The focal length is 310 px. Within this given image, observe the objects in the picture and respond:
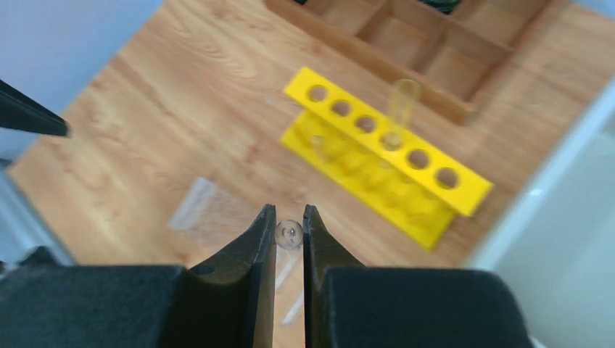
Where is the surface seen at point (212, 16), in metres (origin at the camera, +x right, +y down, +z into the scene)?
(-0.152, -0.256, 0.510)

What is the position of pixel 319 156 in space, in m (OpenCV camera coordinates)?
(0.019, -0.019, 0.395)

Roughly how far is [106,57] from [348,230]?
52.7 cm

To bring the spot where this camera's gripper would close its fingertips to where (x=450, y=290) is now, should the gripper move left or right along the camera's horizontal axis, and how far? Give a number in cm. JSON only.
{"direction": "right", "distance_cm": 2.1}

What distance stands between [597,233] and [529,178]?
8.5 centimetres

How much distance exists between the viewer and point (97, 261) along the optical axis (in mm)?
439

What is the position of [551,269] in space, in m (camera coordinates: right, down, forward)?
(0.268, 0.106, 0.335)

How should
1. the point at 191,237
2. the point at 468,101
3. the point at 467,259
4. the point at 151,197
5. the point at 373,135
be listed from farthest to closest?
the point at 151,197 → the point at 191,237 → the point at 468,101 → the point at 467,259 → the point at 373,135

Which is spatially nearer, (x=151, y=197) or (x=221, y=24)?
(x=151, y=197)

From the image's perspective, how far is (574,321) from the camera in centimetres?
32.0

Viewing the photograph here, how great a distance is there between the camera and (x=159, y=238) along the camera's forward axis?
430mm

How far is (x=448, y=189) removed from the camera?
305mm

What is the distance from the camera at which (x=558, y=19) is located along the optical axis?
15.82 inches

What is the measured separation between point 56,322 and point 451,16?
455 mm

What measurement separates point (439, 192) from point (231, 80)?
0.337 m

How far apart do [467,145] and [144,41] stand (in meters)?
0.527

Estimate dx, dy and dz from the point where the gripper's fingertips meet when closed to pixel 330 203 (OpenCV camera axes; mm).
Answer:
(39, 20, 250)

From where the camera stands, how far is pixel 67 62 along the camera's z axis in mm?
525

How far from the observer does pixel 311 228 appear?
11.0 centimetres

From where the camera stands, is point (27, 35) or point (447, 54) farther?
point (27, 35)

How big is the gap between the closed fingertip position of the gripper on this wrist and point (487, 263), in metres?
0.161

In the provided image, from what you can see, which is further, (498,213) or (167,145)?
(167,145)

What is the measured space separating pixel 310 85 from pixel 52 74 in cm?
47.0

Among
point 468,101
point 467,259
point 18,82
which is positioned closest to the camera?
point 467,259

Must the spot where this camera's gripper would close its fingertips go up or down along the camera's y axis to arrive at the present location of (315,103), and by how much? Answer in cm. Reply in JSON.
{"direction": "up", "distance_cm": 9.4}

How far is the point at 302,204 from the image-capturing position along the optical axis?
405mm

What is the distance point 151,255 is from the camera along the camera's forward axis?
426mm
